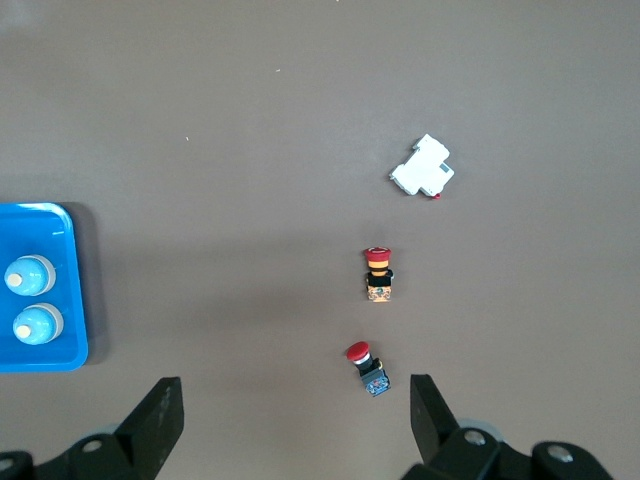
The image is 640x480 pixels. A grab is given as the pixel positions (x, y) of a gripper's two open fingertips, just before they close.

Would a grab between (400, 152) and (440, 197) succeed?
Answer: Yes

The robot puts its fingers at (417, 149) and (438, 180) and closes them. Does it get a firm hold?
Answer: No

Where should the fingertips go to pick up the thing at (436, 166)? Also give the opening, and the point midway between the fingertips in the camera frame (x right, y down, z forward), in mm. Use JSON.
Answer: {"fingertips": [[402, 153], [445, 191]], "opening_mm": 84, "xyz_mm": [147, -100, 561]}

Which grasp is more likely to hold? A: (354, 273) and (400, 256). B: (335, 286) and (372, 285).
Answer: A

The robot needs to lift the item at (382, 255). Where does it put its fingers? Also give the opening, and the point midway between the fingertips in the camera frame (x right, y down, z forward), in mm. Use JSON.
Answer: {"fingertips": [[360, 274], [397, 271]], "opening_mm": 56, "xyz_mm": [86, 48, 585]}

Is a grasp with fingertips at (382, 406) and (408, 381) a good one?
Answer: No

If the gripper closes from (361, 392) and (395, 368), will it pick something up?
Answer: Yes

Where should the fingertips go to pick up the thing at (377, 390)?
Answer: [[353, 374], [385, 356]]

